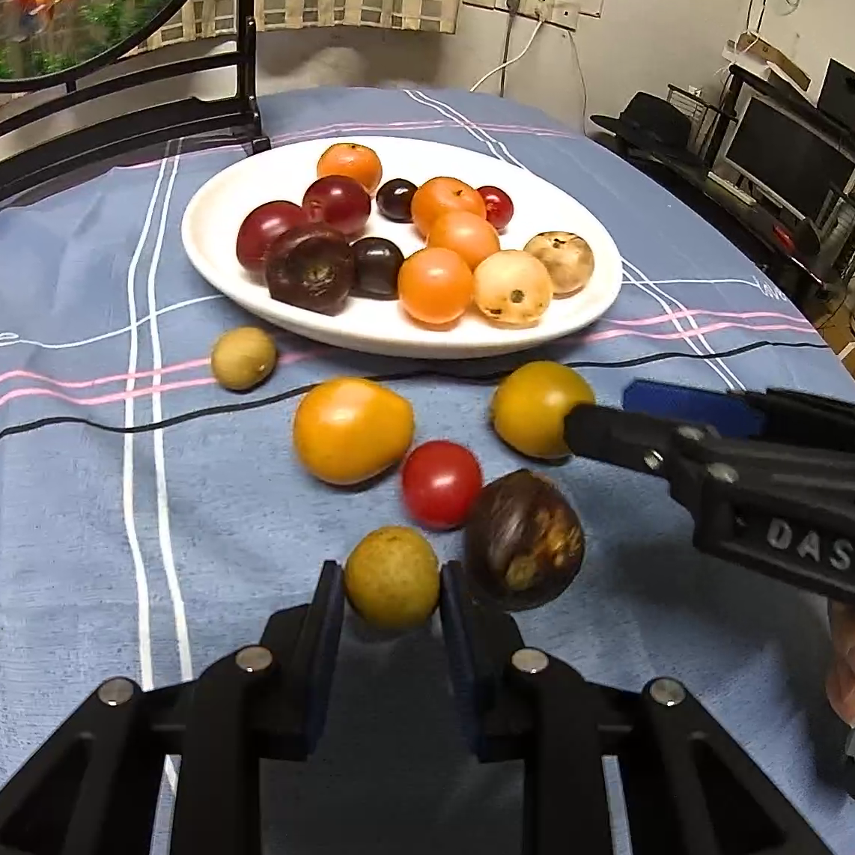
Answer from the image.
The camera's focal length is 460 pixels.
Q: With the gripper fingers opening to 3 in, is the orange-yellow fruit located at <349, 427> too wide to fit between them?
A: No
Q: To get to the white plate located at <215, 225>, must the dark brown fruit located at <525, 540> move right or left in the picture?
A: Left
Q: Does the small greenish fruit located at <244, 360> appear to the left or to the right of the red tomato located at <441, 481> in the frame?
A: Left
Q: Which horizontal direction does the white plate located at <215, 225> take toward the orange-yellow fruit located at <349, 427> in this image, right or left?
A: Right
Q: Does the small greenish fruit located at <244, 360> have a width larger than 0.6 in?
A: Yes
